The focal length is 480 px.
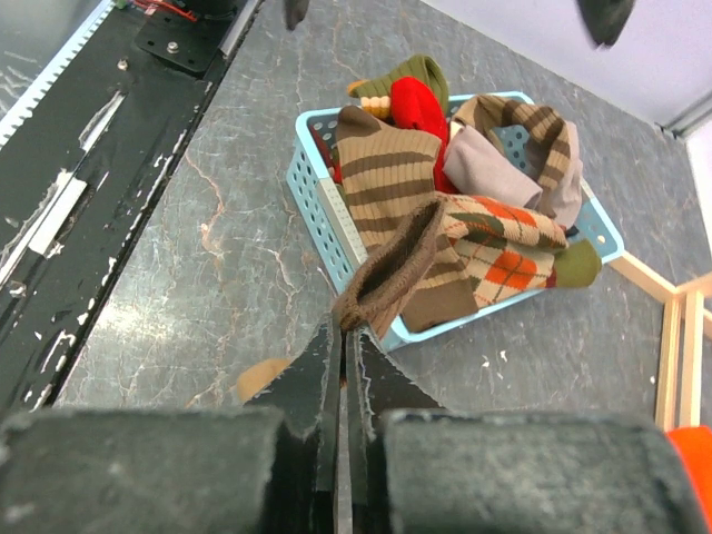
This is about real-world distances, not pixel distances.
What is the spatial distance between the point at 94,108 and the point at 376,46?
0.35 m

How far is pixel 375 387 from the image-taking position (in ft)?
0.29

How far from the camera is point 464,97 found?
48.8cm

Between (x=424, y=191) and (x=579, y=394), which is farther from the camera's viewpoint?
(x=579, y=394)

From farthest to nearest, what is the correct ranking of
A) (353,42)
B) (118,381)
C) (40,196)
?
(353,42) > (40,196) > (118,381)

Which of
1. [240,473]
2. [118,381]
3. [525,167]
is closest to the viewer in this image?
[240,473]

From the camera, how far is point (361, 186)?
37.2 cm

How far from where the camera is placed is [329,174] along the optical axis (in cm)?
39.5

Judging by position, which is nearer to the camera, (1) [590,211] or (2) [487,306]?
(2) [487,306]

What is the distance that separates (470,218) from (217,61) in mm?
319

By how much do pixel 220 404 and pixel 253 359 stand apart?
42 millimetres

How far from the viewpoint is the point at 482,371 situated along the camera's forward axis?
1.494 feet

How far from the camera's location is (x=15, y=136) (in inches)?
14.79

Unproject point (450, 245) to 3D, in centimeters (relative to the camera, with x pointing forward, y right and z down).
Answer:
(35.1, 6.8, -1.6)

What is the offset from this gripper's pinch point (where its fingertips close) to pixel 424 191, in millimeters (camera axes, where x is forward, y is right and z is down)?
(200, 53, -72)

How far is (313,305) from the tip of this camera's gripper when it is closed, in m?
0.27

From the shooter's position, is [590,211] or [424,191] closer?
[424,191]

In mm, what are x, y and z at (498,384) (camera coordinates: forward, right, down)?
(456, 135, 111)

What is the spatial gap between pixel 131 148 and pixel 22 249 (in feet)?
0.41

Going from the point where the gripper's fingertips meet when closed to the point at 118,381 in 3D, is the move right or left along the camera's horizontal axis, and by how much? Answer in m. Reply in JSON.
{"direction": "left", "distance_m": 0.164}

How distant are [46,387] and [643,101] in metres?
0.97

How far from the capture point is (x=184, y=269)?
0.39m

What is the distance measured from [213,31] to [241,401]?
37.7 cm

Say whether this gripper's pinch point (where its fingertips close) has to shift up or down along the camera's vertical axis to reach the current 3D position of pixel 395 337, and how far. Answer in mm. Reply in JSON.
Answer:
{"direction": "down", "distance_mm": 34}

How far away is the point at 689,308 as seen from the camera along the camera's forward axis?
1.839 feet

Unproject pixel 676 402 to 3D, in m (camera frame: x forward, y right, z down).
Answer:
(0.509, 0.340, 0.143)

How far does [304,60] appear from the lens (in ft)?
1.79
